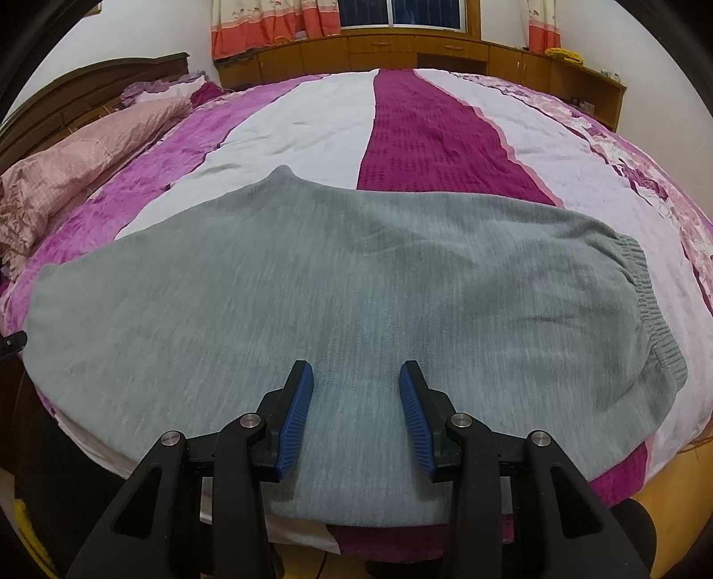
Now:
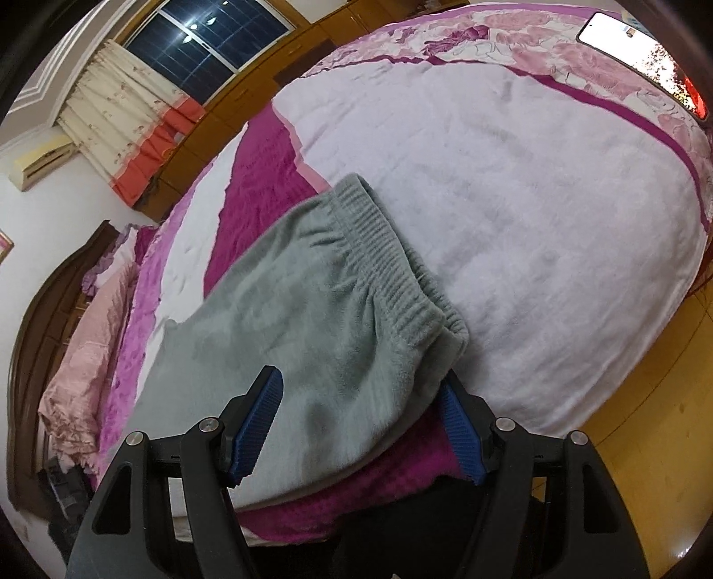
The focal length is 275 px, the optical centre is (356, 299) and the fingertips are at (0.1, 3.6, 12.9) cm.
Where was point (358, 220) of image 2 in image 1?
[645, 283]
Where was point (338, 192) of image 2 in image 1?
[630, 246]
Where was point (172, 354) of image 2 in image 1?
[268, 210]
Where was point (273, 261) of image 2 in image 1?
[557, 239]
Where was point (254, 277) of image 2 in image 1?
[526, 232]
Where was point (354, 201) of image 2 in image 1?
[641, 265]
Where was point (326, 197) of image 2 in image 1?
[620, 239]
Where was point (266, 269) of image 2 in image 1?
[550, 235]
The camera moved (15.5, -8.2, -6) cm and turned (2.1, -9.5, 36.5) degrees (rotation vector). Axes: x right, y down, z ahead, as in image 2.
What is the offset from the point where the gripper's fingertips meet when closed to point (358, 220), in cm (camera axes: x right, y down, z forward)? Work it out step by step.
Match in image 1: (645, 283)
Lens distortion: too large to triangulate
Estimated depth ~ 13.6 cm
Right of the camera = (x - centre x) * depth / focal length = (358 - 356) * 13.6 / 275 = 0.1 cm
Down from the camera = (y - centre y) * depth / focal length = (220 - 299) * 13.6 / 275 = -3.9 cm
From the fingertips = (right, down, depth) - fingertips = (0.1, -3.9, 13.6) - (0.1, 3.6, 12.9) = (0.0, -7.5, 0.7) cm
Would closing now pinch that exact spot? no
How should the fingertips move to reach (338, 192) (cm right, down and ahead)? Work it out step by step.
Match in image 1: (630, 246)
Lens distortion: too large to triangulate
Estimated depth ~ 15.0 cm
Right of the camera ~ -1.1 cm
Down from the camera ~ -6.2 cm
From the fingertips = (right, down, depth) - fingertips = (-1.1, -6.2, 15.0) - (0.1, 3.6, 12.9) = (-1.2, -9.8, 2.1) cm
Would closing now pinch that exact spot? no
